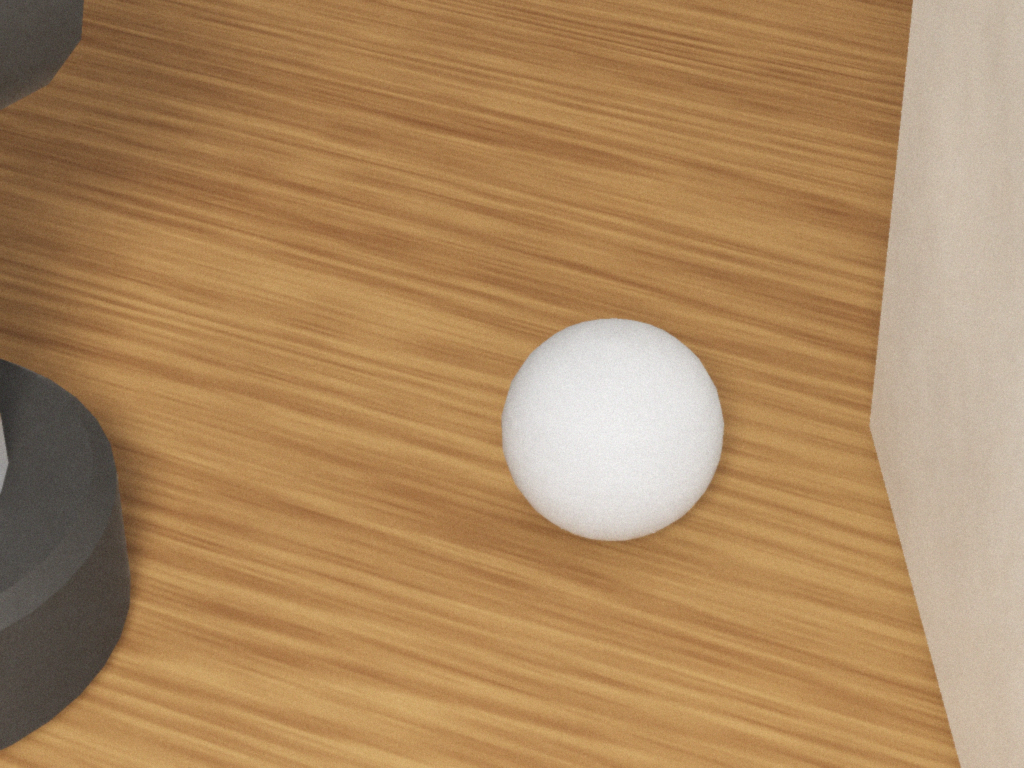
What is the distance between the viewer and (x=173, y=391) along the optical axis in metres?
0.548

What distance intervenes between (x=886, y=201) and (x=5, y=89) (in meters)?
0.253

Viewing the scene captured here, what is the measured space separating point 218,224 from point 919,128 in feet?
0.631

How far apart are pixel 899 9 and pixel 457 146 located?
0.134m

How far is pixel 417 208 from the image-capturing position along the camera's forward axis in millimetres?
603

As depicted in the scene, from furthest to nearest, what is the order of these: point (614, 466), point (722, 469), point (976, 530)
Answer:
1. point (722, 469)
2. point (614, 466)
3. point (976, 530)

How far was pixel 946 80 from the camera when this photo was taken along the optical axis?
0.446m

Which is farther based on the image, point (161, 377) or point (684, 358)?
point (161, 377)

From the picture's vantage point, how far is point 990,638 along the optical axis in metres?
0.429

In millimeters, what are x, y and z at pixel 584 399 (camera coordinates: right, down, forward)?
(14, 3, 482)

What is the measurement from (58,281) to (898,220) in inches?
7.79

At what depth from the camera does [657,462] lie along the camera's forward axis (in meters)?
0.482

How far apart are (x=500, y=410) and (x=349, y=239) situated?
2.89 inches

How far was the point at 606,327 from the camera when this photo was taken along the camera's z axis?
49.3cm

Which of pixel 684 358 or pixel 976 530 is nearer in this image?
pixel 976 530

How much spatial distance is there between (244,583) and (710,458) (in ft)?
0.309

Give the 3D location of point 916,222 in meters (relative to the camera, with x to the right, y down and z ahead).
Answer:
(0.076, -0.030, 0.477)

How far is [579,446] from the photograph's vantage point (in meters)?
0.481

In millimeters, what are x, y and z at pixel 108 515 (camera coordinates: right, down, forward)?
(-74, 24, 468)

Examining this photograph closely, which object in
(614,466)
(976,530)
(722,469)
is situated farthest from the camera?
(722,469)

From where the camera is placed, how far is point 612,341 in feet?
1.601

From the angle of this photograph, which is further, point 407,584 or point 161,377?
point 161,377

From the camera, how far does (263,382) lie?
0.550 meters
